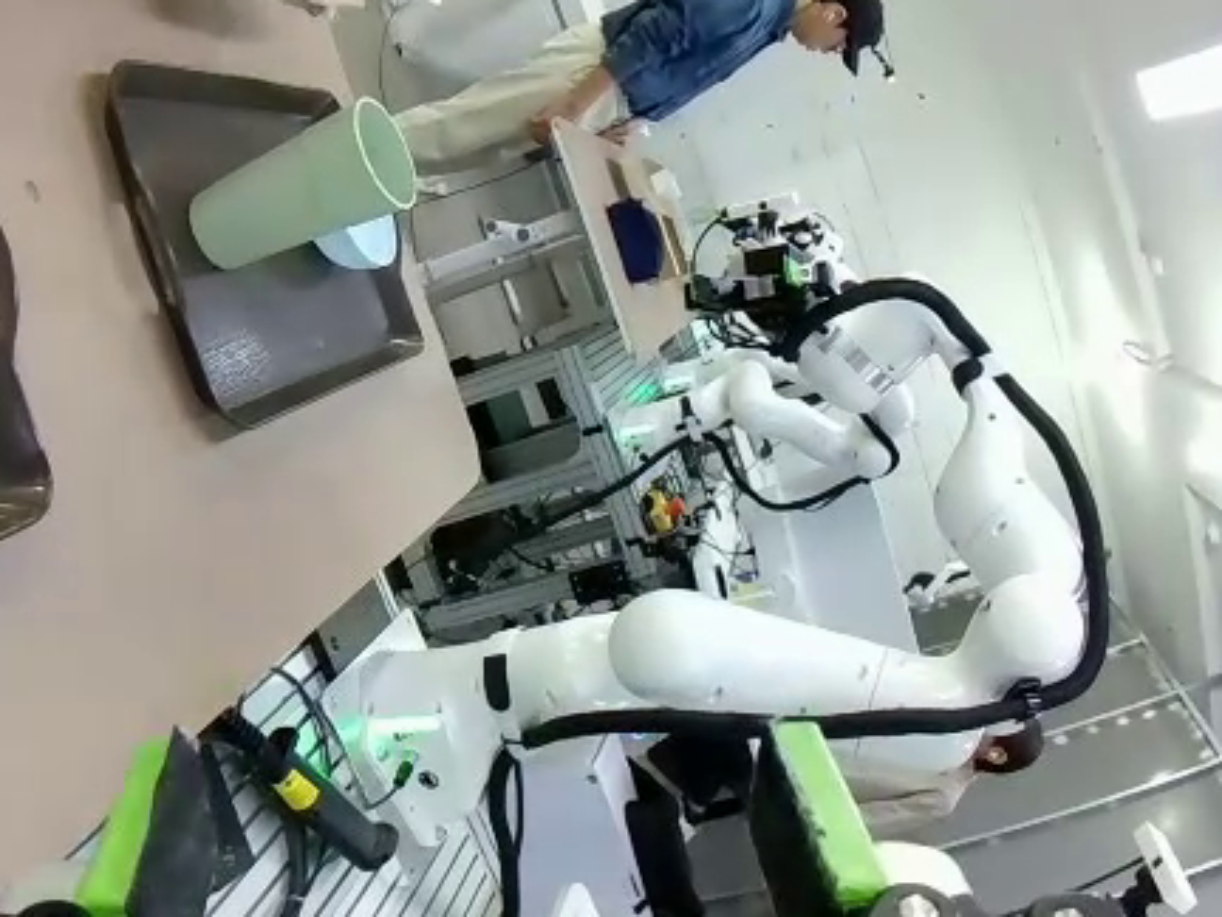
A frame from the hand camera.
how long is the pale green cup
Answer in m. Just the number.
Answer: 0.175
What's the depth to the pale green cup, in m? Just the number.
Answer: 0.688
